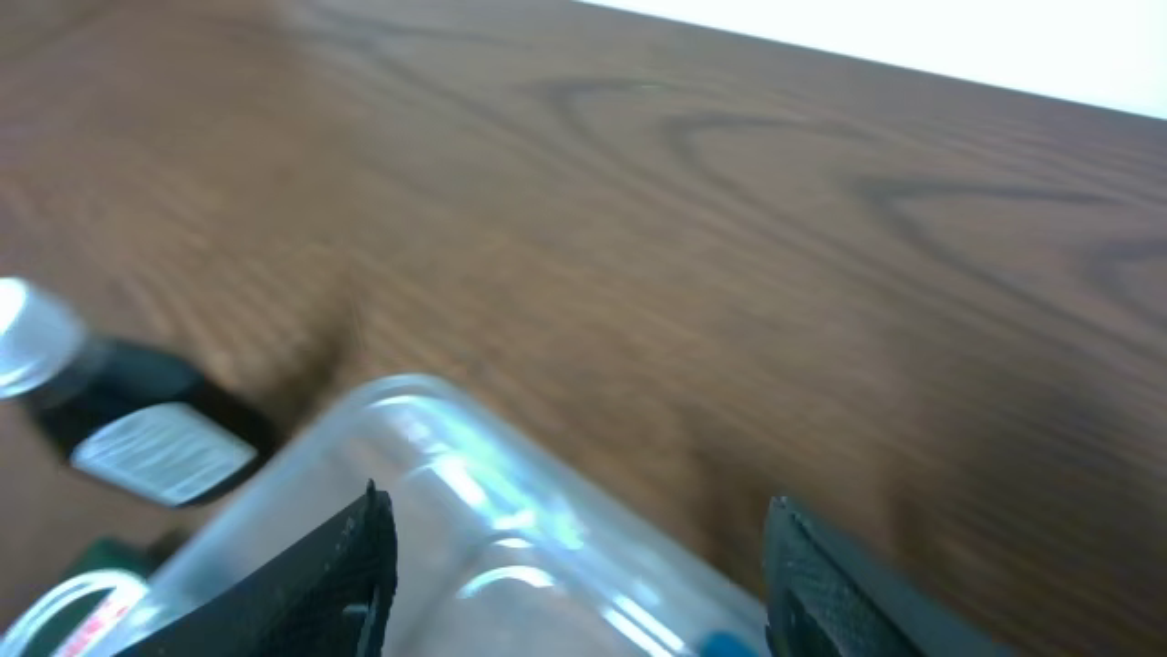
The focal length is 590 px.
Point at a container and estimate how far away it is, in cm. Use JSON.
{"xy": [540, 573], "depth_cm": 21.0}
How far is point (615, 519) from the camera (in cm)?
21.7
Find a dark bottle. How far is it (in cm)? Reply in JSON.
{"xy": [139, 420], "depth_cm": 20.0}
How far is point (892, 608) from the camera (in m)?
0.061
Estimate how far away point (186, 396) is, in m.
0.212
